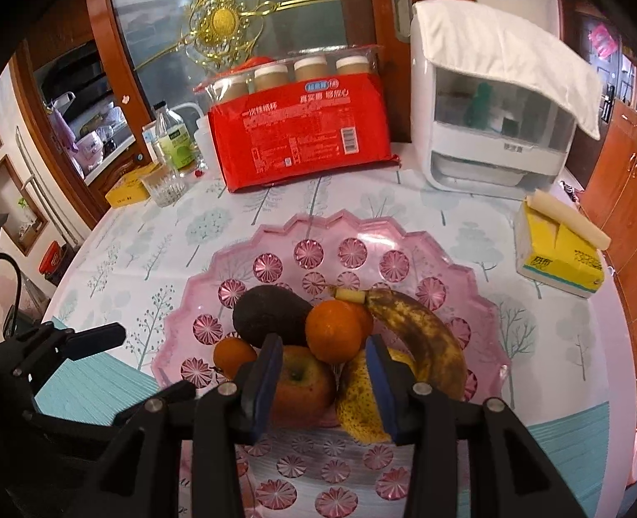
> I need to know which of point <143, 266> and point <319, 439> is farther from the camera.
That would be point <143, 266>.
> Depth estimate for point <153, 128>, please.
Close to 0.520 m.
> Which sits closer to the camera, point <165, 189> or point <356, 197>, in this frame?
That's point <356, 197>.
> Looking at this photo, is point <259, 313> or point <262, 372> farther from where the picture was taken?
The more distant is point <259, 313>.
